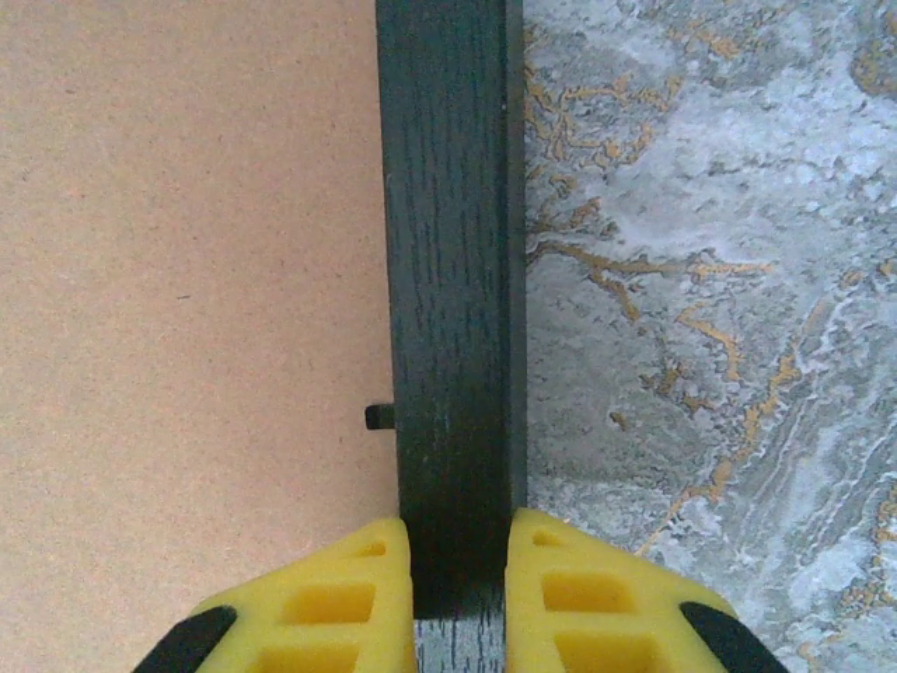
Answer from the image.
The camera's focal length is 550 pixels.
> Move the end effector until it points at the black bar @ column 450, row 55 — how far in each direction, sideways and vertical?
A) left 0 centimeters, up 8 centimeters
B) left 0 centimeters, down 8 centimeters
A
> tcp to the black bar @ column 450, row 55 along the approach axis, how far
2 centimeters
